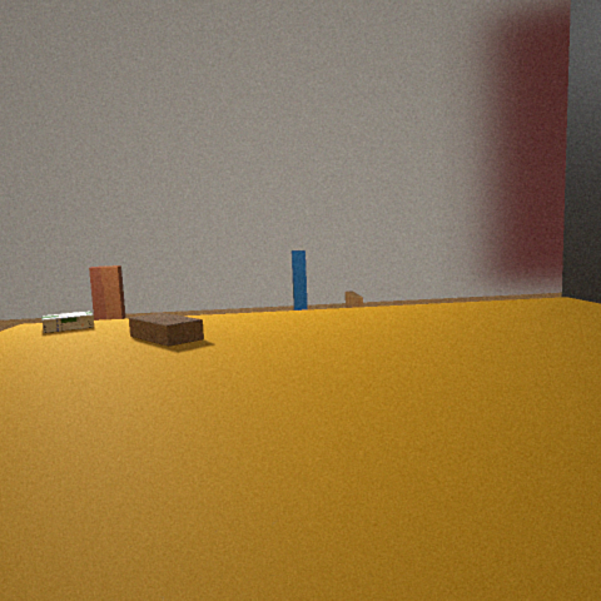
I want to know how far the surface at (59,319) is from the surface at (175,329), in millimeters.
223 millimeters.
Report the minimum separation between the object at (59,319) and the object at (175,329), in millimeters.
110 millimeters.
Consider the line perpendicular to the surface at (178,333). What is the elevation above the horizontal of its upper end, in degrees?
0°.
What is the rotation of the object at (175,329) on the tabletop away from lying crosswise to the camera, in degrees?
45°.
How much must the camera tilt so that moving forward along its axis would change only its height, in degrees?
83°.
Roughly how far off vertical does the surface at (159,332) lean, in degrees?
0°.
